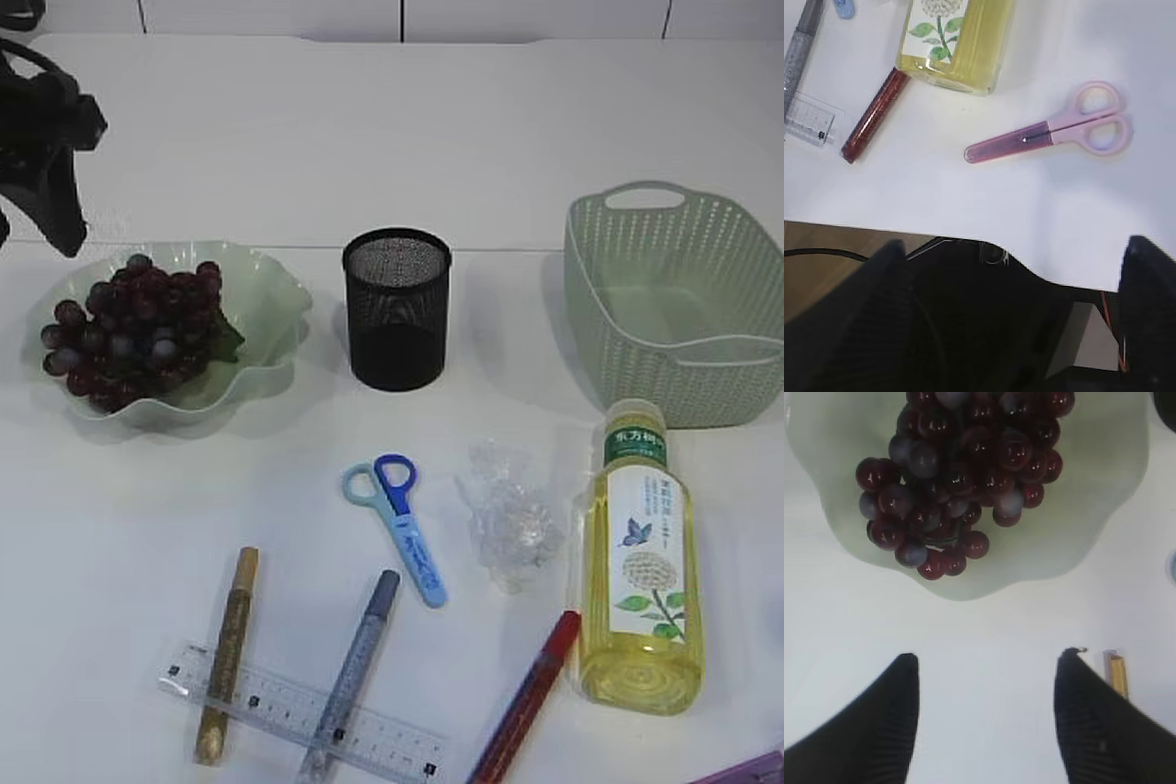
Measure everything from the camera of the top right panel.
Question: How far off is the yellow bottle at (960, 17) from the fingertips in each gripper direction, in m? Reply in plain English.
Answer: The yellow bottle at (960, 17) is 0.030 meters to the left, 0.034 meters up and 0.203 meters forward.

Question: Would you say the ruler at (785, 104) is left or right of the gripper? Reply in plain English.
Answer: That's left.

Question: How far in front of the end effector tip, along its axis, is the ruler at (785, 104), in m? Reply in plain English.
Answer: 0.276 meters or so.

